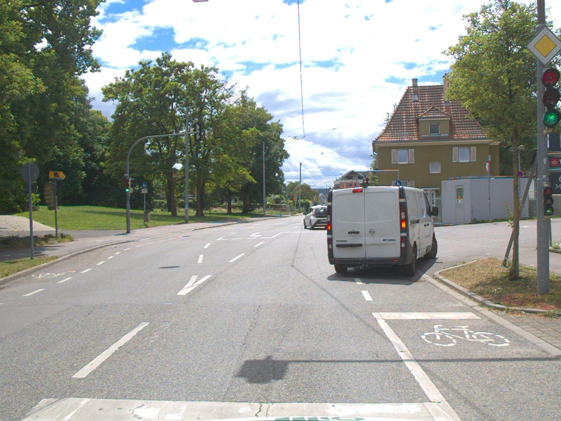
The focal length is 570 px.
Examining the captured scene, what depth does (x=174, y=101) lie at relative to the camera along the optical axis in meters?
57.5

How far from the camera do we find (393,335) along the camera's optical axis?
6883mm

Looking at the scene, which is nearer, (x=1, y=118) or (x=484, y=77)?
(x=484, y=77)

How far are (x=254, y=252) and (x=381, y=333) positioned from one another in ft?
40.7

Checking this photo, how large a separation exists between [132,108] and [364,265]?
50.2 metres

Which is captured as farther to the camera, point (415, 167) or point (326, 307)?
point (415, 167)

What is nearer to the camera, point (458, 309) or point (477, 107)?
point (458, 309)

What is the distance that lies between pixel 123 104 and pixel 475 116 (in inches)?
2011

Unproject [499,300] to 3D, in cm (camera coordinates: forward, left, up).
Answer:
(862, -335, -132)

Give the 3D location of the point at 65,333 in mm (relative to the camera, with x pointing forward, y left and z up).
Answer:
(7084, 2676, -1450)

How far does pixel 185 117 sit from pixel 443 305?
52.7 meters

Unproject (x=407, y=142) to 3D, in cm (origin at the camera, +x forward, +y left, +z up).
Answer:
(5091, -1144, 581)

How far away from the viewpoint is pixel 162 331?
7048 millimetres

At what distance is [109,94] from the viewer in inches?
2415

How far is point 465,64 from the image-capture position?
10.8 m

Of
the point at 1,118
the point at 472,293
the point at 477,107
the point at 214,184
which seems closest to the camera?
the point at 472,293

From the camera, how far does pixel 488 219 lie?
32670 millimetres

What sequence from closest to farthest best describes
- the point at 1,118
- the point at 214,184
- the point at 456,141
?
the point at 1,118 < the point at 456,141 < the point at 214,184

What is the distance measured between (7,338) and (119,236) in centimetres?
2693

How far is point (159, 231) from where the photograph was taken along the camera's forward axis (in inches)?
1494

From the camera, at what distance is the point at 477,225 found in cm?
2946

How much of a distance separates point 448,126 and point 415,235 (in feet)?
134

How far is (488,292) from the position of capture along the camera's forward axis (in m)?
9.59
